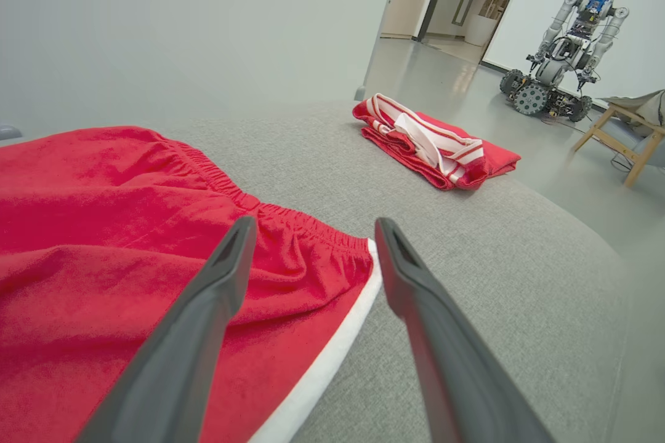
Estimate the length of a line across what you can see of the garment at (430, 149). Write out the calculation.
True size ≈ 19.1 cm
Edge pixels: (352, 114), (490, 177)
Apparent size = √((490 − 352)² + (177 − 114)²) = 152 px
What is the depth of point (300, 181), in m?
0.284
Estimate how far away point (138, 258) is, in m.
0.138
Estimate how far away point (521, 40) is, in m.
3.175
